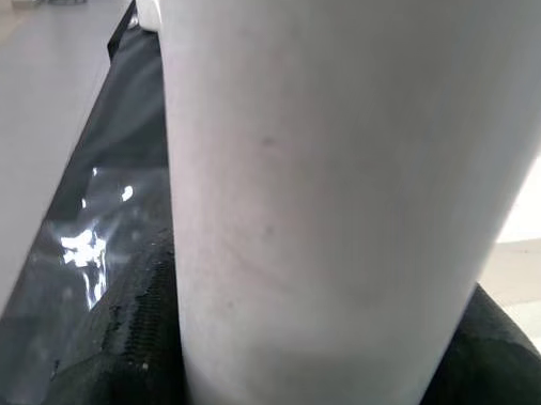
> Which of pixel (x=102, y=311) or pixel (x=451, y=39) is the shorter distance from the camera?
pixel (x=451, y=39)
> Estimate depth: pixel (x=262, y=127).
about 4.8 centimetres
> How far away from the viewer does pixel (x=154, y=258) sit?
about 7.2 centimetres
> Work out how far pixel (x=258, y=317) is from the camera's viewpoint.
about 5.3 centimetres
